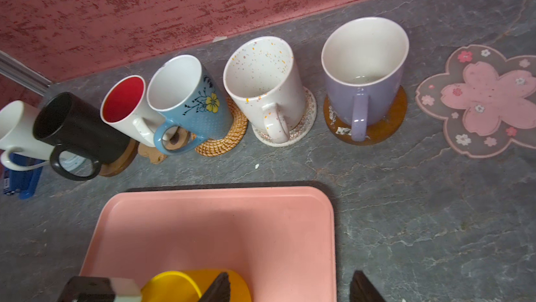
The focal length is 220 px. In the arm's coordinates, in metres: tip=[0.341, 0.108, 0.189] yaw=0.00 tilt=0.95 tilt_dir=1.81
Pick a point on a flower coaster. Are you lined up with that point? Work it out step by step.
Flower coaster: at (494, 100)
Going straight down, the gripper lands at: (331, 278)
Gap right in the image ≈ 0.212 m
Gap up in the image ≈ 0.179 m
Image right, in the arm's axes = (cos(yaw), sin(yaw)) = (cos(0.00), sin(0.00)) = (1.000, 0.000)
Image up, in the arm's axes = (-sin(yaw), cos(yaw)) = (0.000, 1.000)
Move = gap right · image right + gap up · image up = 0.212 · (1.000, 0.000) + 0.179 · (0.000, 1.000) = (0.212, 0.179) m
Goal = tip + move = (0.341, 0.108) + (0.212, 0.179) = (0.553, 0.287) m
Length of the move = √(0.212² + 0.179²) = 0.277 m
Lined up (within 0.02 m)? 0.277 ≥ 0.02, so no
